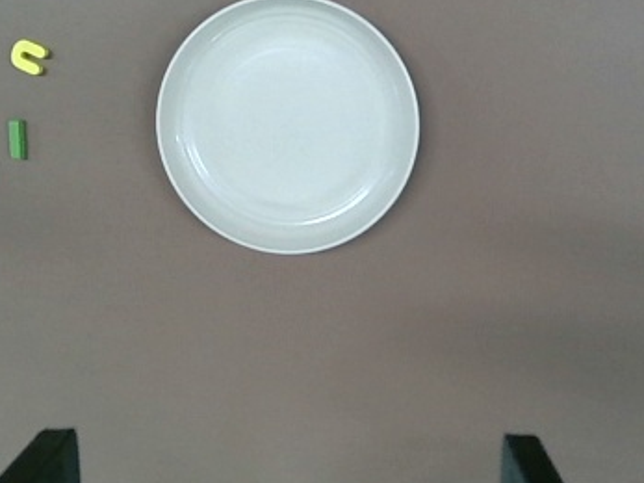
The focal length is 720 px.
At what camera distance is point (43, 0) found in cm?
54.5

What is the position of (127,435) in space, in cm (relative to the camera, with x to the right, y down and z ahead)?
(-17.3, 17.1, 65.5)

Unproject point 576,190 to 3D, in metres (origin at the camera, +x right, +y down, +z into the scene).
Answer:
(0.203, -0.041, 0.566)

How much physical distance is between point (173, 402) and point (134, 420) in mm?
40

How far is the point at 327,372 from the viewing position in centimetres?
62.6

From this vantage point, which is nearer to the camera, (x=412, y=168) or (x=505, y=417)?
(x=412, y=168)

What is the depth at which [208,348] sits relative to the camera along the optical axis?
62.6 centimetres

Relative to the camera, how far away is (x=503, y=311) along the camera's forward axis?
0.599 meters

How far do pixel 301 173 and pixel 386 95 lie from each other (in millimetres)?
92

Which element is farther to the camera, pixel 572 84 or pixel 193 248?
pixel 193 248

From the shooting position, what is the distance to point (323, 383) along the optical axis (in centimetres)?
62.9

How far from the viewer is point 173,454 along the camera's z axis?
0.658 metres

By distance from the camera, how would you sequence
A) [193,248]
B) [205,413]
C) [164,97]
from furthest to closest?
[205,413] > [193,248] > [164,97]

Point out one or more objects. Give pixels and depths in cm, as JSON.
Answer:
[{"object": "beige plate", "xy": [290, 123], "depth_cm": 56.0}]

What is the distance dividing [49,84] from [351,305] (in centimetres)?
30.1

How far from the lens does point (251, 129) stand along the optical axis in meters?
0.562

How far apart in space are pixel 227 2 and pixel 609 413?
0.466 metres

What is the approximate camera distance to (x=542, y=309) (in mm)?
596
